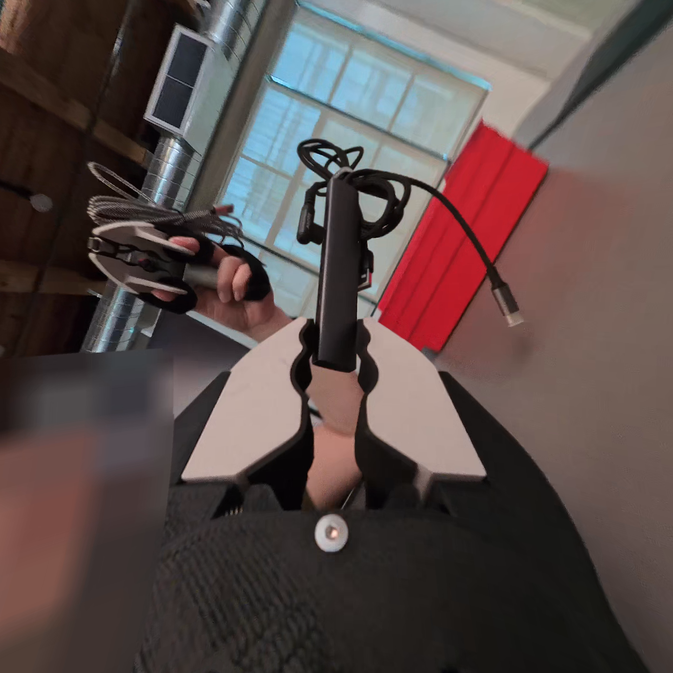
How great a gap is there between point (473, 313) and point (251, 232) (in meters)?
3.123

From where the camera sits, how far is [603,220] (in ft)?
0.680

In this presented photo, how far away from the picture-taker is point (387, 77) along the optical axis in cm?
276.1

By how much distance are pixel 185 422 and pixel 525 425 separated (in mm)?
200

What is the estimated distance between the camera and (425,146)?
9.125 feet

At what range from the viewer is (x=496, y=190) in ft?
1.157

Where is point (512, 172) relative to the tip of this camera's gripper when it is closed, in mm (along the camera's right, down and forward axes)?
(217, -195, 201)

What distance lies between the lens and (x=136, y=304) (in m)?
2.526

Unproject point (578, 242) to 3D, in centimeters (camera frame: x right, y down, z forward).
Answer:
(19.2, -7.4, 22.4)

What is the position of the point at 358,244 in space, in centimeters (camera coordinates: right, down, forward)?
(1.3, -5.2, 15.9)

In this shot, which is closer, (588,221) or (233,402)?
(233,402)

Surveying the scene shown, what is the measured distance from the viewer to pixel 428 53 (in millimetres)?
2631

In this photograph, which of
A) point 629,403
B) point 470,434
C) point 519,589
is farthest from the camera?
point 629,403

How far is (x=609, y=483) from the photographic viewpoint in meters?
0.122

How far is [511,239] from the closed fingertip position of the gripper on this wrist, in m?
0.331

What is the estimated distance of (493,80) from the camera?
2597 millimetres

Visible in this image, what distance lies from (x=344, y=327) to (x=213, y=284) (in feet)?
0.710

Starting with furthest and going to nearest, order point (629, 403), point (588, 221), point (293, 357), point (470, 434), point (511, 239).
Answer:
1. point (511, 239)
2. point (588, 221)
3. point (629, 403)
4. point (293, 357)
5. point (470, 434)

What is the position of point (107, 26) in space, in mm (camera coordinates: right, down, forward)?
(-1679, -2269, 2067)

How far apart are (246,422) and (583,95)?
0.544 m

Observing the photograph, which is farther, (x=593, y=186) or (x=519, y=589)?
(x=593, y=186)

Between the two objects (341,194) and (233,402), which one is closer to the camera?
(233,402)

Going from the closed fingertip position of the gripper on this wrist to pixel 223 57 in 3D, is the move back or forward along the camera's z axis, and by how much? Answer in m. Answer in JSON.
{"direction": "forward", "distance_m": 1.976}

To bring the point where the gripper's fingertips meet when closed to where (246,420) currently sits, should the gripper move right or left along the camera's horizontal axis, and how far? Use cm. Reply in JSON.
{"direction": "left", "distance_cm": 2.3}

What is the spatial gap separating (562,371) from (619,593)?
4.35 inches

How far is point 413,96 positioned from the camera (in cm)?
275.1

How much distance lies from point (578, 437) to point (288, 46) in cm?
403.0
